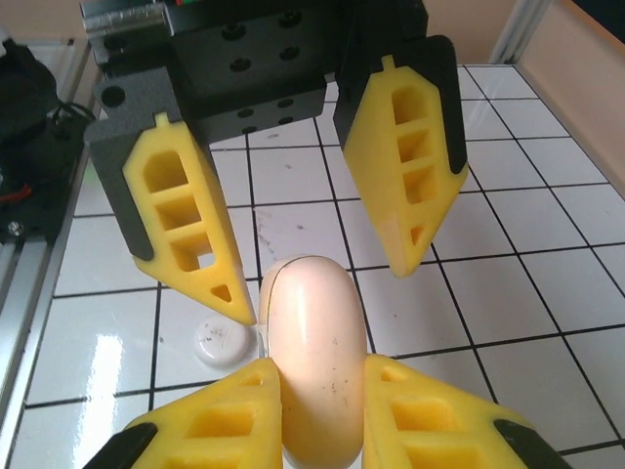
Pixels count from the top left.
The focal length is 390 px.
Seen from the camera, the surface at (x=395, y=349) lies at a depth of 36.8 centimeters.
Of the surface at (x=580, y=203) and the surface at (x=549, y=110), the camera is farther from the surface at (x=549, y=110).
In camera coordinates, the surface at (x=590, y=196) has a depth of 52.1 centimeters.
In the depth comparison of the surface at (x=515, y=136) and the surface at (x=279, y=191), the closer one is the surface at (x=279, y=191).
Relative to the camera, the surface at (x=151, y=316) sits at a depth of 36.6 centimeters.
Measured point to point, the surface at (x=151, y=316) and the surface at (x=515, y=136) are 56.2 centimeters apart.
